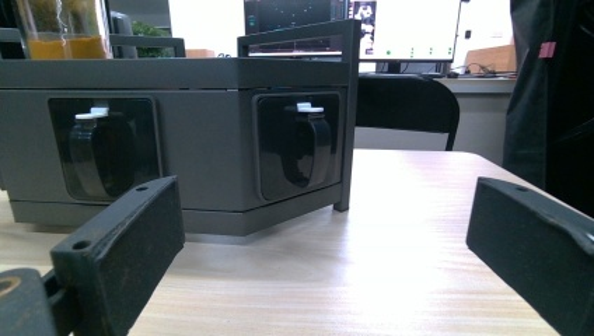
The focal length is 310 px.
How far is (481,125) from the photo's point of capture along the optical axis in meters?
1.489

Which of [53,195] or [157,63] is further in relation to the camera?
[53,195]

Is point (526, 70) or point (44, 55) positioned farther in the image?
point (526, 70)

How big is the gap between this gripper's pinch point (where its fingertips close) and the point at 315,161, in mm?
72

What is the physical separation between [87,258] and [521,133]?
4.784ft

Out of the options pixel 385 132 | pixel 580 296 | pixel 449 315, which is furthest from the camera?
pixel 385 132

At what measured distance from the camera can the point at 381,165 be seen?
37.9 centimetres

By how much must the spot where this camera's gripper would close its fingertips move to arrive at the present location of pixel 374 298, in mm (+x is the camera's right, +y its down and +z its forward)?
(30, 59, 40)

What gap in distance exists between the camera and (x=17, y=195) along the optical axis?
0.211 metres

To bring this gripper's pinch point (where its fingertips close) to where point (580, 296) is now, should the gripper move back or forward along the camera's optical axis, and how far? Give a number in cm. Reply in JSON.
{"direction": "back", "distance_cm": 5.0}

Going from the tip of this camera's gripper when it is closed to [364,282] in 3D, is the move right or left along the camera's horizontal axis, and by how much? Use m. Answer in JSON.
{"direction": "right", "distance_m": 0.028}

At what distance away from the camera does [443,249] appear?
0.644 feet

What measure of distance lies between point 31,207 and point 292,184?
184 mm

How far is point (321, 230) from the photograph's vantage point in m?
0.220

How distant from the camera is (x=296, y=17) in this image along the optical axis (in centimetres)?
181.6

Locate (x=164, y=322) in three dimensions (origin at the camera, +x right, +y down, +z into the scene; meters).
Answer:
(-0.059, 0.069, 0.136)

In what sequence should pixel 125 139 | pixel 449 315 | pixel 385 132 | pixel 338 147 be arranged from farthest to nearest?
pixel 385 132 > pixel 338 147 > pixel 125 139 > pixel 449 315

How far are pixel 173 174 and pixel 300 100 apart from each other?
90 millimetres

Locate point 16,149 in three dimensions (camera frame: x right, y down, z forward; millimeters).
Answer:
(-185, -13, 200)

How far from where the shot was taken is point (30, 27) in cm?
18.8

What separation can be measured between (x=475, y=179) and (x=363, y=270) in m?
0.226

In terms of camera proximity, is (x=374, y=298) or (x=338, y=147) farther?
(x=338, y=147)

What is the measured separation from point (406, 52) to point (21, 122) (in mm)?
1841

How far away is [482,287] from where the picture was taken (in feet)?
0.527

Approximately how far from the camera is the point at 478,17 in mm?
3100

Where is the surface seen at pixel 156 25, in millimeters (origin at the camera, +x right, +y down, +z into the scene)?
(-1637, -1662, 3538)

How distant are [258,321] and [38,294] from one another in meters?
0.102
